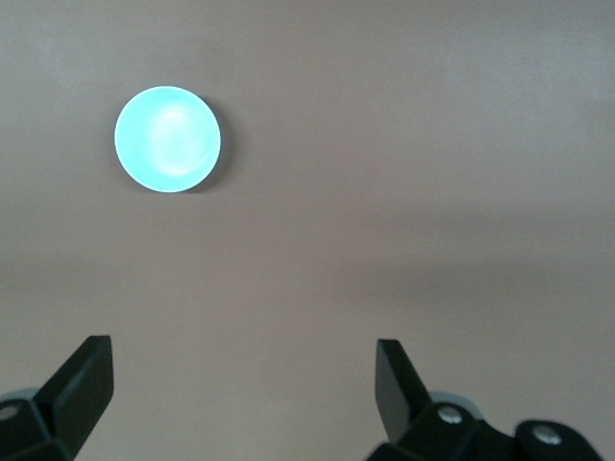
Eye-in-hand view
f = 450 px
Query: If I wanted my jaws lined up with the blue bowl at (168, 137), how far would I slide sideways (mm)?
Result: left: 120 mm
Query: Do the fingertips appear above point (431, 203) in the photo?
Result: no
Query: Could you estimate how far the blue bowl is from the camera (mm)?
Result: 548 mm
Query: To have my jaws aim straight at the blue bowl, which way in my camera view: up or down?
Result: up
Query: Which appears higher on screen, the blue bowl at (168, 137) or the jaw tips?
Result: the blue bowl at (168, 137)
